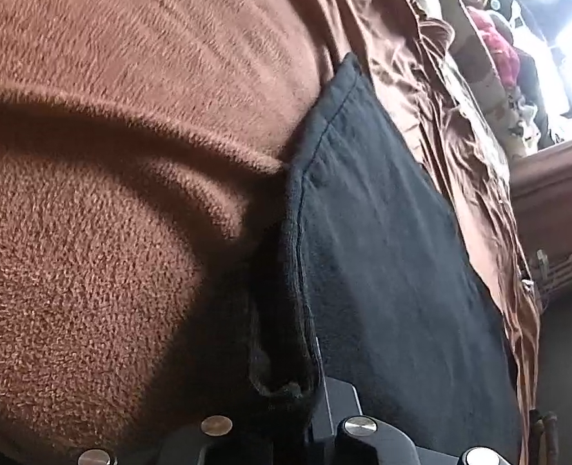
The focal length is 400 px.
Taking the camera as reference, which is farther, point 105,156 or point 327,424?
point 105,156

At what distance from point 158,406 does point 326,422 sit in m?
0.048

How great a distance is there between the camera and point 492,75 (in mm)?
1523

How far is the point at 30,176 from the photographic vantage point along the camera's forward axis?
87 millimetres

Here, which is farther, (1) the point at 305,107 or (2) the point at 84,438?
(1) the point at 305,107

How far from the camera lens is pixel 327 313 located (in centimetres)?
15.2

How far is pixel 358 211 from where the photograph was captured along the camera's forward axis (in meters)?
0.199

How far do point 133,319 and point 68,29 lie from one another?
10.1cm

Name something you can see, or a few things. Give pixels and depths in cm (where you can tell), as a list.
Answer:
- fleecy brown blanket (35,157): 8.9 cm
- garment (383,262)

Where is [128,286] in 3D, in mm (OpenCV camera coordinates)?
(-44, 15, 104)

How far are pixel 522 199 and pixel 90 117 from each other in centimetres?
200.3

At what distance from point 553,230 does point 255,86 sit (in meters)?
2.077

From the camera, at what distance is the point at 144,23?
14.6 cm

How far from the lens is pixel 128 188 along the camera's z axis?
0.113m

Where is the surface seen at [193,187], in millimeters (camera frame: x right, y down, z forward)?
(-31, -15, 130)

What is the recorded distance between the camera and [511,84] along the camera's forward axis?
1.565 metres

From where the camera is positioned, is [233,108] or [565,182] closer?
[233,108]

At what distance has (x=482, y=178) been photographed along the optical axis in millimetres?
764
